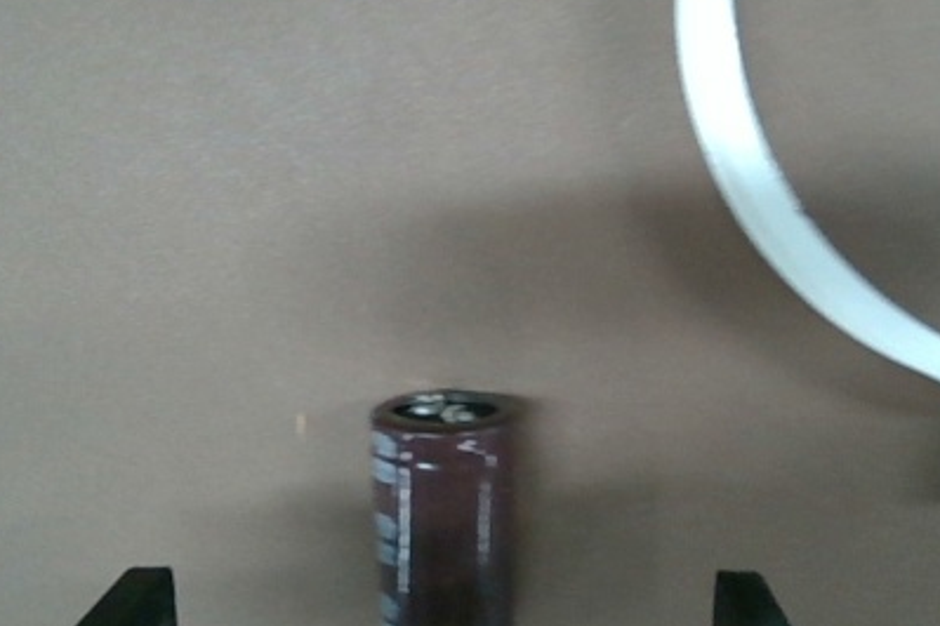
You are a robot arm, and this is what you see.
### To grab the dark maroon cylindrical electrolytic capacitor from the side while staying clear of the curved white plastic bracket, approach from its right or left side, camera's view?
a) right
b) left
b) left

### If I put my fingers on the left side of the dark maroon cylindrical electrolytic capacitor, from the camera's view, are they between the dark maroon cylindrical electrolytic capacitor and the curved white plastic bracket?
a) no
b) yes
a) no

